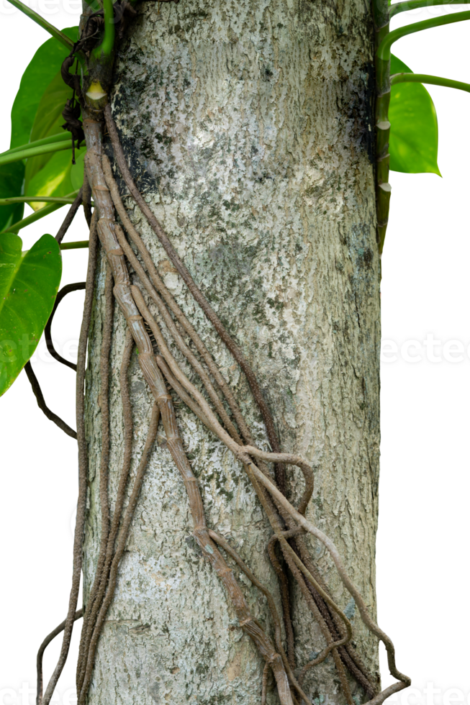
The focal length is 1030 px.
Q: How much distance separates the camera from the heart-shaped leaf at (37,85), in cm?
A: 104.2
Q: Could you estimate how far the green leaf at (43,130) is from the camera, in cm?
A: 103.3
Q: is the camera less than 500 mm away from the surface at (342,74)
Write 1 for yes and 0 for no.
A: 0
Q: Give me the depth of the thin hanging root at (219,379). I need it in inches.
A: 32.6
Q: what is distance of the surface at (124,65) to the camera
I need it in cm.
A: 86.2
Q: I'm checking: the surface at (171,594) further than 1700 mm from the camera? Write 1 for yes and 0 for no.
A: 0
